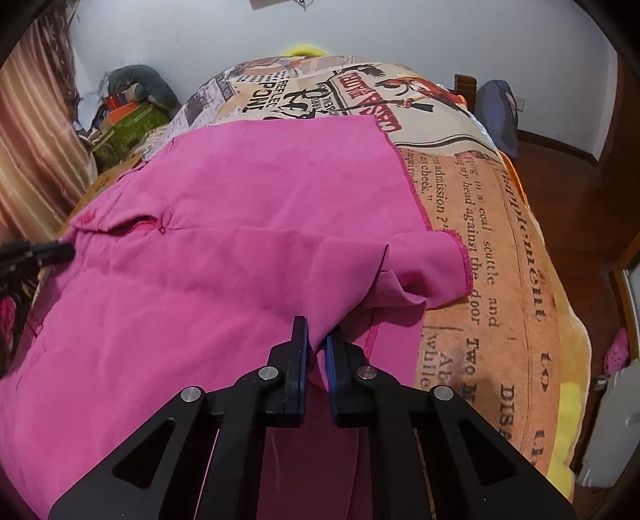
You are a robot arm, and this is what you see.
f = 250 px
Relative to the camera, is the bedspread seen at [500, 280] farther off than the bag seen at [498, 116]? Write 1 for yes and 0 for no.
0
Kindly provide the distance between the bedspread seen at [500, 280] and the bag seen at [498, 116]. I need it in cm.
~125.3 centimetres
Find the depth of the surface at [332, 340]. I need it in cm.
~9.7 centimetres
